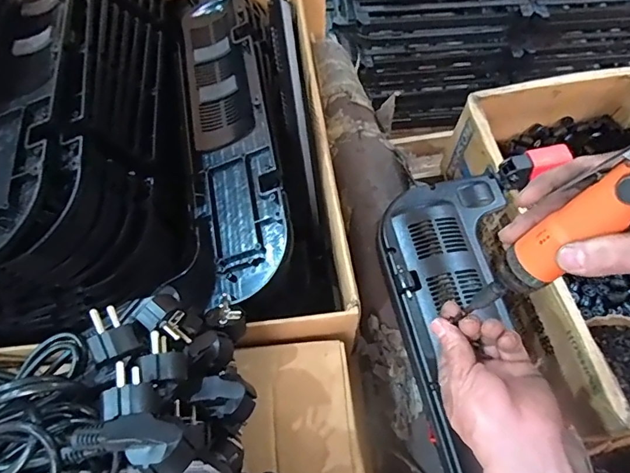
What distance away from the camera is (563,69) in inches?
61.09

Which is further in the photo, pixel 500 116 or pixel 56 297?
pixel 500 116

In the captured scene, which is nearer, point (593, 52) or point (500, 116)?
point (500, 116)

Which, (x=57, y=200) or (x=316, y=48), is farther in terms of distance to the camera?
(x=316, y=48)

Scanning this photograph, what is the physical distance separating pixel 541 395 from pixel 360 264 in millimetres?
280

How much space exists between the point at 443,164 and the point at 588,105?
0.874 feet

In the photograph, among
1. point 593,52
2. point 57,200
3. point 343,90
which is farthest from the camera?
point 593,52

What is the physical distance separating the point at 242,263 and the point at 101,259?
0.457ft

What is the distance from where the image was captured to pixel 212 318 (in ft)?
1.415

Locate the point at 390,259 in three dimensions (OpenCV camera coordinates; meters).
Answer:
(0.090, 0.028, 0.549)

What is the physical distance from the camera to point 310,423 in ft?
1.471

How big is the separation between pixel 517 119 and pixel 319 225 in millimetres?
464

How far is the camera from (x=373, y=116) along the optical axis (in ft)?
2.378

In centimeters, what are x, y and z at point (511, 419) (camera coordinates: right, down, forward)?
(15.9, 14.8, 36.4)

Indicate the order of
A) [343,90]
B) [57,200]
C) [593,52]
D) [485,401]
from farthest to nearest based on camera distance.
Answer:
[593,52] > [343,90] > [57,200] > [485,401]

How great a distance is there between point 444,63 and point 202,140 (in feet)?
3.745

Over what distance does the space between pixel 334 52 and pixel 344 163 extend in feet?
0.738

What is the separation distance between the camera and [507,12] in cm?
132.6

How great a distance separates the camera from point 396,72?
59.61 inches

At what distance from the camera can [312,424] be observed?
448 millimetres

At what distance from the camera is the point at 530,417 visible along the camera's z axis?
0.363 m

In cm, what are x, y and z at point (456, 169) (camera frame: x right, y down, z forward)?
(24.9, -11.8, 81.6)

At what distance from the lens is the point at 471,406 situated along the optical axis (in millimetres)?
378
